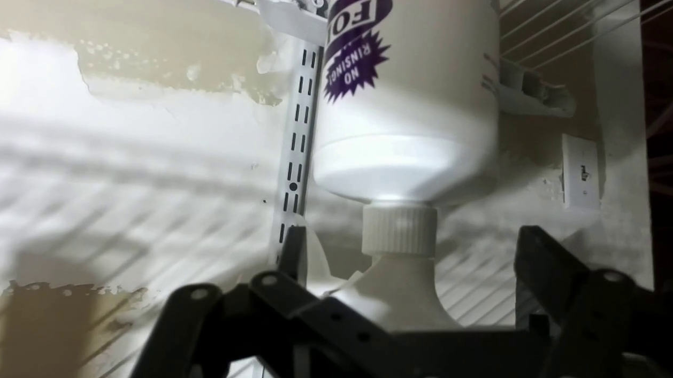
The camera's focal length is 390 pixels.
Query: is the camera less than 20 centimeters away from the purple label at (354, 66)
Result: yes
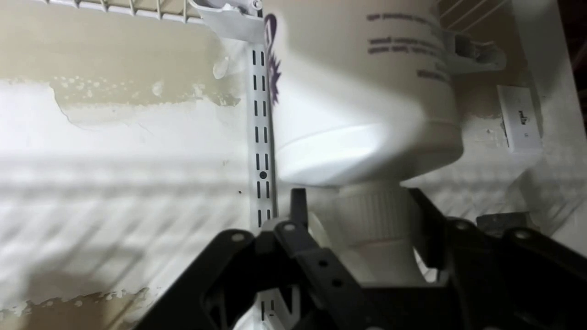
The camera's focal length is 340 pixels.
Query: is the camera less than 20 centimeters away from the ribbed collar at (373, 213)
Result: yes
